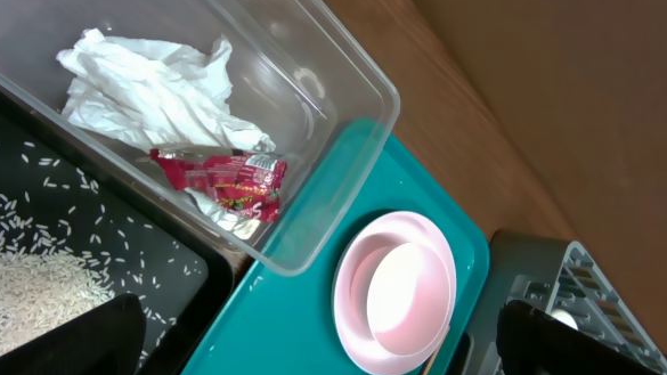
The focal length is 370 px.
[request] Is the red-and-white wrapper at pixel (x=226, y=182) in front of the point at (x=611, y=251), as seen from the camera?
[reply] Yep.
[request] Which has more distance from the camera: the point at (x=21, y=37) or the point at (x=533, y=211)?
[reply] point at (x=533, y=211)
[request] Please verify whether the lens is less than 20 cm from the point at (x=300, y=283).
[reply] Nope.
